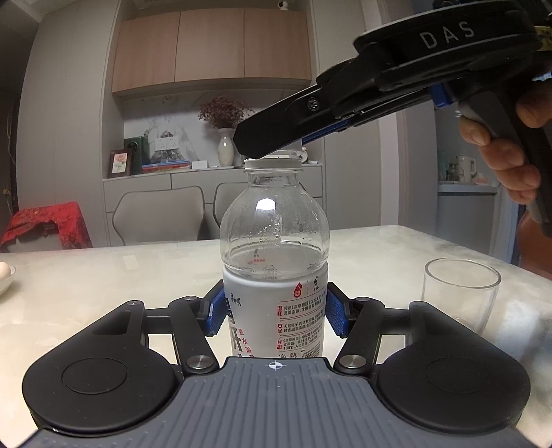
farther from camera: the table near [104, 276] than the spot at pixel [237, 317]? Yes
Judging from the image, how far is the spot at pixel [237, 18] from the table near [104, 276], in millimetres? Approx. 1700 millimetres
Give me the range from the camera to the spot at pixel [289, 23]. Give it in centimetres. Approx. 134.0 centimetres
